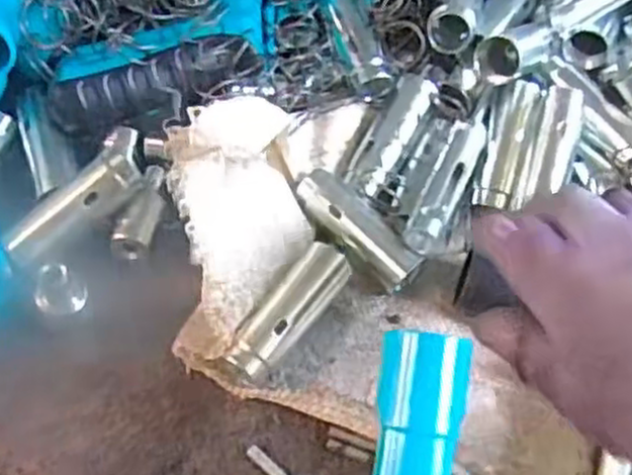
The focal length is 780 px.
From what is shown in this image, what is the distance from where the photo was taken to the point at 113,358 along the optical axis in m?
0.353

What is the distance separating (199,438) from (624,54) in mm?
304

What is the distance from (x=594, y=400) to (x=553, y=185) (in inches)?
6.26

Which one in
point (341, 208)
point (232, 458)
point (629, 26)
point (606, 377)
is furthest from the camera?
point (629, 26)

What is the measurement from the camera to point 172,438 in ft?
1.101

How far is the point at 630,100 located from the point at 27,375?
0.321 m

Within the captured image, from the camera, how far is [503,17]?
0.444 meters

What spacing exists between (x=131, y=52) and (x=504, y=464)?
0.253 m

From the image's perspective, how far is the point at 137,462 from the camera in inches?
12.92

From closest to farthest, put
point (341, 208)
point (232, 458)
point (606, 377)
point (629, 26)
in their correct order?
point (606, 377) < point (232, 458) < point (341, 208) < point (629, 26)

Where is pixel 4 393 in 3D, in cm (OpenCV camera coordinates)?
(-13.7, 6.9, 33.9)

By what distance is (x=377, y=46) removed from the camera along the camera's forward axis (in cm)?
41.1

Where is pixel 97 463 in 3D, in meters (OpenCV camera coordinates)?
(-0.092, 0.095, 0.327)

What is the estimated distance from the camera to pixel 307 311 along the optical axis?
0.349 m

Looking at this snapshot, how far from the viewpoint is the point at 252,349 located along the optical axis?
335 mm

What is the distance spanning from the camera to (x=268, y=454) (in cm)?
33.1

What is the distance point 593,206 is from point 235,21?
211 mm

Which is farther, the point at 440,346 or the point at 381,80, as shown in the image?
the point at 381,80

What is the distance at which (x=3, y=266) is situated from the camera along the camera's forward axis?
356mm

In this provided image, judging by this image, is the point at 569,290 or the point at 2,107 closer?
the point at 569,290

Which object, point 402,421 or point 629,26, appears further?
point 629,26

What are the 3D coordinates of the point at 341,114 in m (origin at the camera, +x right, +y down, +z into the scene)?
(0.013, -0.064, 0.408)

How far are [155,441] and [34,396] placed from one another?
0.190 ft
